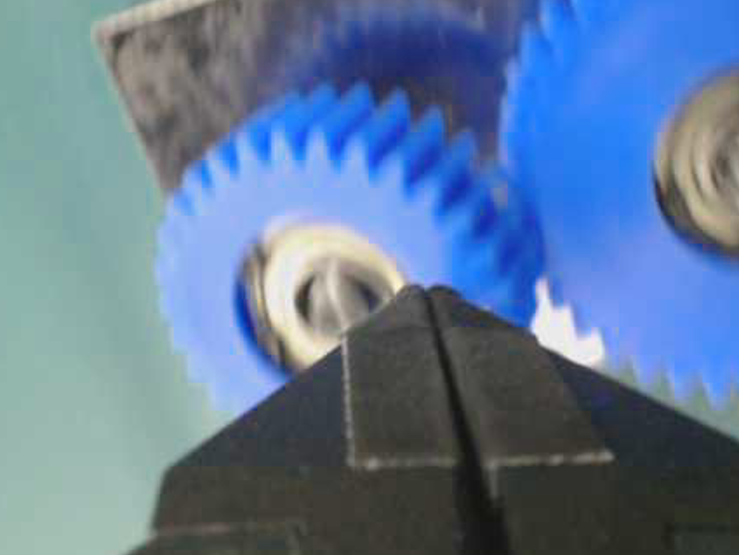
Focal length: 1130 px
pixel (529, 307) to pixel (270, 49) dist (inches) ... 2.9
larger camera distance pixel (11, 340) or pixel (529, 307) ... pixel (11, 340)
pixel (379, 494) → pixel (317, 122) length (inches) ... 3.8
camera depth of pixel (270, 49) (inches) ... 8.6
